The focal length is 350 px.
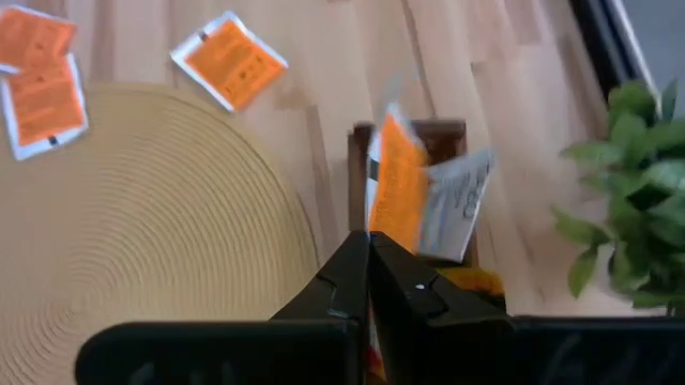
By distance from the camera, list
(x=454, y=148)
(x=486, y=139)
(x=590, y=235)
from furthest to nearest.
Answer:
1. (x=486, y=139)
2. (x=454, y=148)
3. (x=590, y=235)

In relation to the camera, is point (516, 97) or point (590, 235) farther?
point (516, 97)

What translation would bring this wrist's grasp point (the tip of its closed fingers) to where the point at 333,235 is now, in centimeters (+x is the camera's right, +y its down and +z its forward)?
(-1.6, 1.7, 15.9)

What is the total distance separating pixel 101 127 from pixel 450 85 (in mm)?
300

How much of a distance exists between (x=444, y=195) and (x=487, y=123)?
0.374ft

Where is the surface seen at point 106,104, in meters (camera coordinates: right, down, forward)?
(-0.205, -0.075, 0.302)

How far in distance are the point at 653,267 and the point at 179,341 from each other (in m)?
0.204

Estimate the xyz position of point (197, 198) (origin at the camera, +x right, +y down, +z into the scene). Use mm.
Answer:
(-115, 7, 279)

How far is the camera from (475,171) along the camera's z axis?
0.193 meters

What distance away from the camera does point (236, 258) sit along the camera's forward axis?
0.268 m

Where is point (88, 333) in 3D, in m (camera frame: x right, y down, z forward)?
(-0.192, 0.109, 0.261)

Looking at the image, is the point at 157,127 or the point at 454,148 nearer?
the point at 454,148

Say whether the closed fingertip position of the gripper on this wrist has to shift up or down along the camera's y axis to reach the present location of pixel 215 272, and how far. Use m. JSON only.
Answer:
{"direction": "down", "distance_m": 0.045}

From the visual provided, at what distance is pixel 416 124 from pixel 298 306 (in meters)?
0.176

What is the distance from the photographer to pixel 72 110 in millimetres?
298

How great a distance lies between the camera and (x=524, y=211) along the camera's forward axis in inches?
10.37

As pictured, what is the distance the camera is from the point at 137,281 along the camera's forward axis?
26.8 centimetres

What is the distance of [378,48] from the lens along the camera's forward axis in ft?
0.984

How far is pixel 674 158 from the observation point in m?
0.153

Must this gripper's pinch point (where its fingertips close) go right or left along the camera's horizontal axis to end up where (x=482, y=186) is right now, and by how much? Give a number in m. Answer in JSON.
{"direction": "right", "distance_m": 0.067}

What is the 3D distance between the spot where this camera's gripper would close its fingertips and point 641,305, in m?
0.143

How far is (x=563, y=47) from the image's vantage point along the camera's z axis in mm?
290

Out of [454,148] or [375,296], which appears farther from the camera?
[454,148]

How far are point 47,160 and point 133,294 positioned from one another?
142 mm

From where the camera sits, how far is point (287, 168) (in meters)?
0.281

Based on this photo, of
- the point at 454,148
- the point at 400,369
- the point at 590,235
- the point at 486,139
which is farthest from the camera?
the point at 486,139

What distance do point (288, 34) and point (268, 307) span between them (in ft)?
0.758
